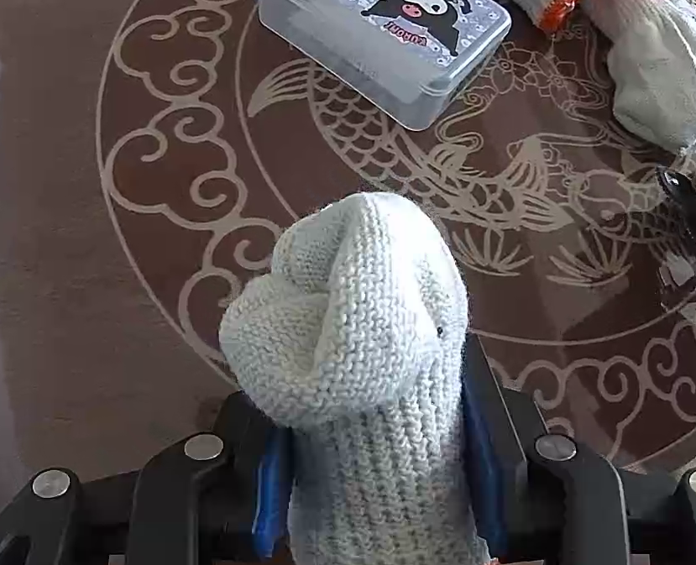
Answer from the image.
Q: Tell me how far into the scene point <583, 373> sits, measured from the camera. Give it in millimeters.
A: 168mm
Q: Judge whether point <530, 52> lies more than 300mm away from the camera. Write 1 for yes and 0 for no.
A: 0
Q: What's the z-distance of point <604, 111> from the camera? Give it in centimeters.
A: 20.8cm
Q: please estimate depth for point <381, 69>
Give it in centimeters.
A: 16.5cm
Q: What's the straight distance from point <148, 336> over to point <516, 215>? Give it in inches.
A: 5.3in
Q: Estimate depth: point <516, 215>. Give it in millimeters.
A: 183mm
